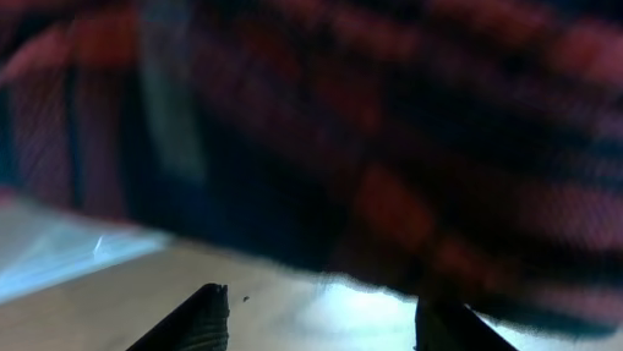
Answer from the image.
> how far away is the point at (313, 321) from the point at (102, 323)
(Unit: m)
Roughly 0.168 m.
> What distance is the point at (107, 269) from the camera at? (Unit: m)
The camera is 0.301 m from the point at (107, 269).
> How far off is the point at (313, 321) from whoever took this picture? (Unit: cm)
About 30.6 cm from the camera.
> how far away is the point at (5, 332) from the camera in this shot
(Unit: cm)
Around 32.6 cm.
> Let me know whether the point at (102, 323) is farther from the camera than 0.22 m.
yes
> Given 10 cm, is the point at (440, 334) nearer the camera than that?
yes
